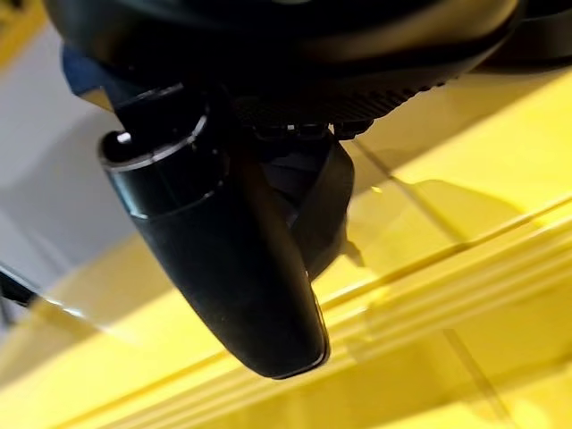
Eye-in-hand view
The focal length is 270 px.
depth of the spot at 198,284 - 0.062 m
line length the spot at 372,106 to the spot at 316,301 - 0.055 m
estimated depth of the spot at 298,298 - 0.073 m
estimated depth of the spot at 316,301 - 0.082 m
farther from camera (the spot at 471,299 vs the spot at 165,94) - the spot at 471,299
